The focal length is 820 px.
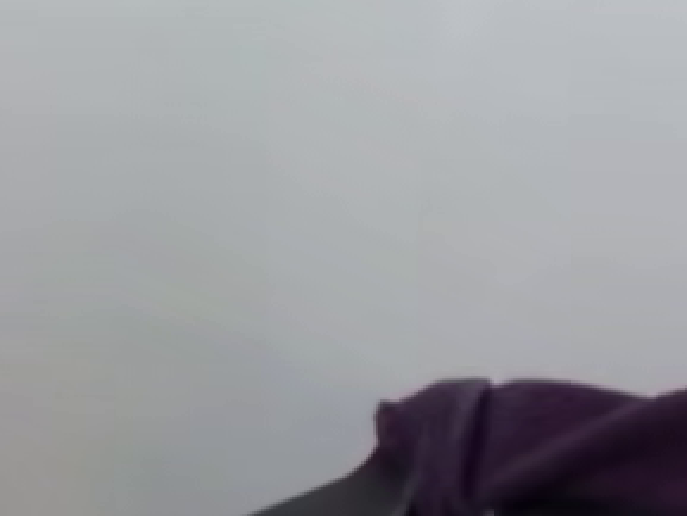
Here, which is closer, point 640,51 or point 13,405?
point 640,51

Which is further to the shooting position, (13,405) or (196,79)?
(13,405)

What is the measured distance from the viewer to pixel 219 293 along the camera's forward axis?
0.411m

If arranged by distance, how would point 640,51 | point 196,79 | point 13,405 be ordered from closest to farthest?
1. point 640,51
2. point 196,79
3. point 13,405

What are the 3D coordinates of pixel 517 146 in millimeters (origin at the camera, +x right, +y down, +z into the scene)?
(79, -51, 366)

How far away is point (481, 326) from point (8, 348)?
0.267 metres

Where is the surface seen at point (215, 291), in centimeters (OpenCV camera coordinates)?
(-6.5, 1.7, 41.1)

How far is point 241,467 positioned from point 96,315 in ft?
0.369

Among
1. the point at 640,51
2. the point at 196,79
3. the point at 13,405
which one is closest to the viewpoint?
the point at 640,51

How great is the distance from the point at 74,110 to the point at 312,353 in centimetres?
17.5

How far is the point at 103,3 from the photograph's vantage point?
39.3 centimetres

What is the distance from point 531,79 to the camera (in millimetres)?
359

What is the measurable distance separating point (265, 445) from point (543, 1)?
0.262 meters

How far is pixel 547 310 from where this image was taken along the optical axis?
1.241 ft

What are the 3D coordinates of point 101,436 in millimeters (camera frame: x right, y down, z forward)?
(-139, 100, 444)

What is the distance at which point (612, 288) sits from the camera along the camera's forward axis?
1.214 ft

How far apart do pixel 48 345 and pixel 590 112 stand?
0.311 meters

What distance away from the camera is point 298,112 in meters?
0.384

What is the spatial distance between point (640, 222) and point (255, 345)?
198 millimetres

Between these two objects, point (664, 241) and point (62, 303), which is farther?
point (62, 303)

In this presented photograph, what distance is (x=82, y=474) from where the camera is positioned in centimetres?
45.3

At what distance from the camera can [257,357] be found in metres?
0.414

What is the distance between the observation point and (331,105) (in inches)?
14.95
